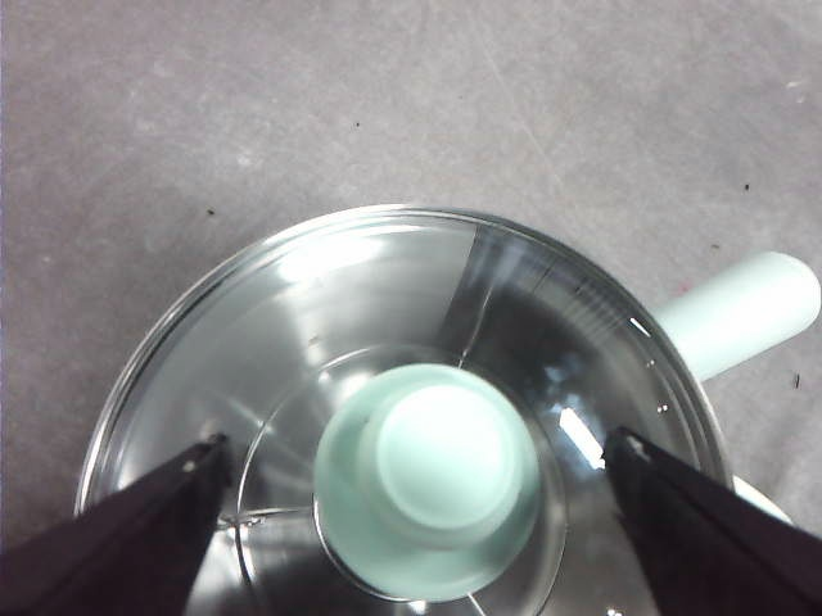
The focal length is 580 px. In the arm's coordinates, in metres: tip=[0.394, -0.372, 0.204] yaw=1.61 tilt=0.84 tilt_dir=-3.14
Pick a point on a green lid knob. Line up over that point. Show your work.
Green lid knob: pixel (425, 474)
Going straight down, the gripper lands at: (425, 448)
Gap right in the picture ≈ -0.001 m
Gap up in the picture ≈ -0.009 m
Picture right, in the arm's axes = (cos(yaw), sin(yaw)) = (cos(1.61), sin(1.61)) = (-0.039, 0.999)
Picture up, in the arm's axes = (-sin(yaw), cos(yaw)) = (-0.999, -0.039)
Move = gap right × picture right + gap up × picture up = -0.001 × (-0.039, 0.999) + (-0.009) × (-0.999, -0.039) = (0.009, -0.001) m
Target = tip + move = (0.394, -0.372) + (0.009, -0.001) = (0.403, -0.373) m
Length of the move = √(0.009² + (-0.001)²) = 0.009 m
Lined up before moving (within 0.02 m)? 0.009 < 0.02, so yes
